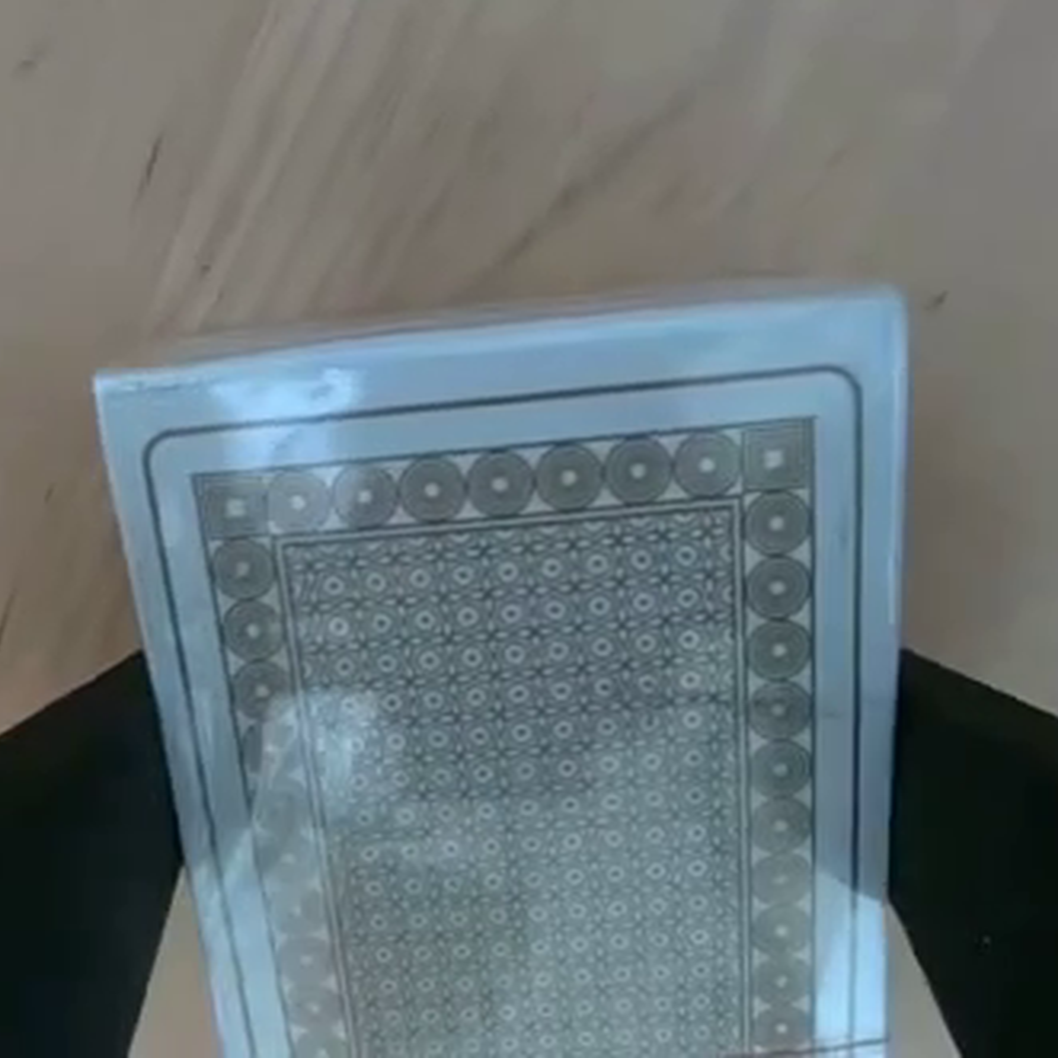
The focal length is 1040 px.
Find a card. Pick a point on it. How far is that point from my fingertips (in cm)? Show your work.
Where the fingertips would meet: pixel (506, 674), depth ≈ 11.0 cm
Card: pixel (513, 535), depth ≈ 8.4 cm
Forward = object depth - fingertip depth = 8.4 - 11.0 = -2.6 cm
Right of the fingertips ≈ -0.2 cm
Down from the fingertips ≈ -1.6 cm
Distance = sqrt(forward^2 + right^2 + down^2) = sqrt((-2.6)^2 + (-0.2)^2 + (-1.6)^2) = 3.1 cm
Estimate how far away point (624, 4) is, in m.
0.084
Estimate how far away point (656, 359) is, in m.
0.079
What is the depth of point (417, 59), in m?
0.086
